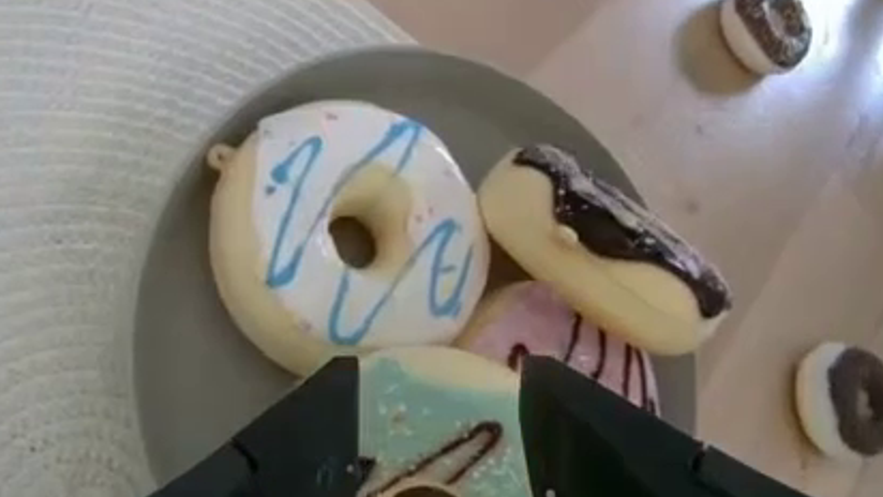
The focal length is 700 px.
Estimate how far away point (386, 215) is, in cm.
20.3
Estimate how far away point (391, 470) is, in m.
0.163
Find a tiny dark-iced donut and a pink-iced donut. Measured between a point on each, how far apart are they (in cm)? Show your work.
Tiny dark-iced donut: pixel (847, 384), depth ≈ 30.0 cm
Pink-iced donut: pixel (524, 324), depth ≈ 21.0 cm
Offset in the image plane ≈ 16.7 cm
Depth offset = 30.0 - 21.0 = 9.0 cm
Total distance = sqrt(offset in the image plane^2 + depth offset^2) = sqrt(16.7^2 + 9.0^2) = 19.0 cm
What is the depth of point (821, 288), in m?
0.334
